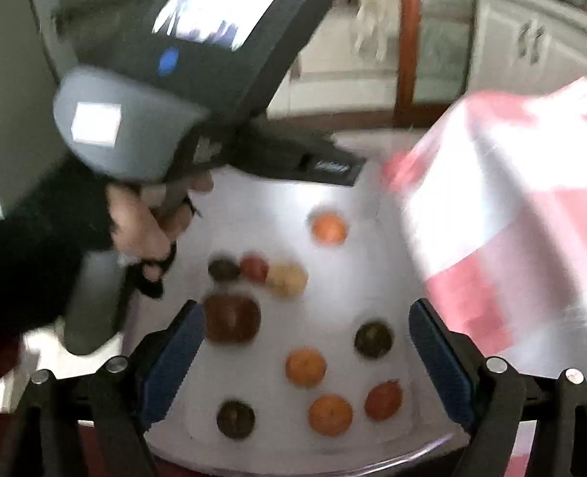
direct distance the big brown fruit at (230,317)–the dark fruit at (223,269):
4 inches
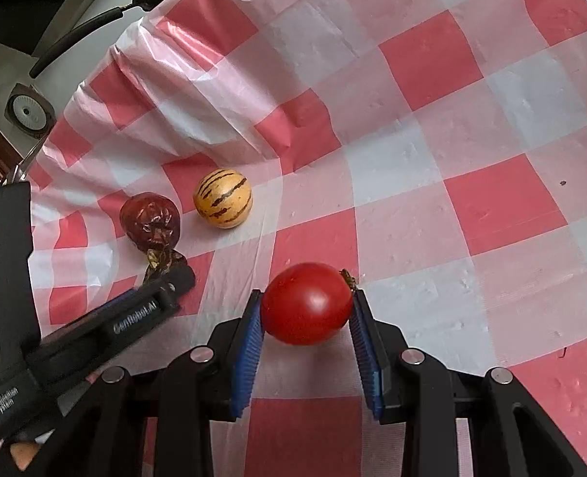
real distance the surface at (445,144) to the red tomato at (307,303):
5 inches
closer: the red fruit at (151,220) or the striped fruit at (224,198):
the striped fruit
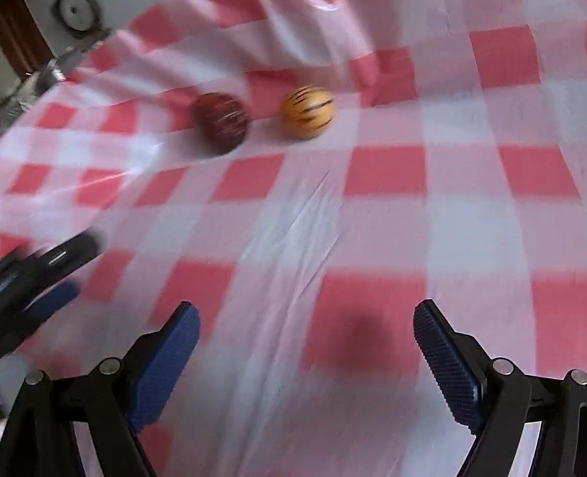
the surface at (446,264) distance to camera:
5 inches
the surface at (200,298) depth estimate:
7 inches
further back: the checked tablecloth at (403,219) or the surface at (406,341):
the checked tablecloth at (403,219)
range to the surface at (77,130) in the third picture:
12 inches
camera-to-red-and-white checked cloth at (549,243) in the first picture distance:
4 inches
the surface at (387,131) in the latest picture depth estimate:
9 inches
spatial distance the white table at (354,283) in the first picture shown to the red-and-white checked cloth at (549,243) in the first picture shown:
11 inches
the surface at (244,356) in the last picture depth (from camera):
6 inches
